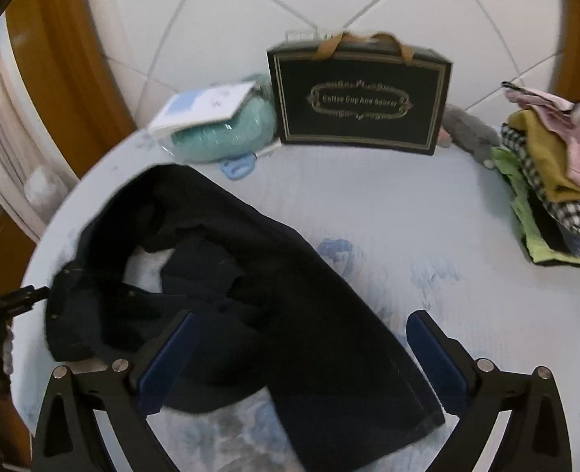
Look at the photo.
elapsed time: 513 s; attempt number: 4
distance camera the black gift box at (359, 97)
Tell me briefly.
About 13.2 in from the camera.
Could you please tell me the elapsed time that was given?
513 s
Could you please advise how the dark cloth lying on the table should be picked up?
Pinch a single layer near an edge or corner and lift it slowly so the fabric can unfold.
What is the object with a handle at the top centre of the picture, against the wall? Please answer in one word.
Box
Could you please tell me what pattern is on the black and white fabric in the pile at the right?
A checked pattern
How far would I have to move to get from the booklet at (205, 106) to the black gift box at (359, 97) in a straight line? Answer in a sentence.
It comes to 10.3 in.
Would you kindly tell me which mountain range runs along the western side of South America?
The Andes run along the western side of South America.
Say whether pixel (375, 62) sits closer to the lens than the booklet at (205, 106) does. (Y/N)
Y
Please report the distance between the lens and pixel (130, 264). Tell me briefly.
Depth: 13.0 in.
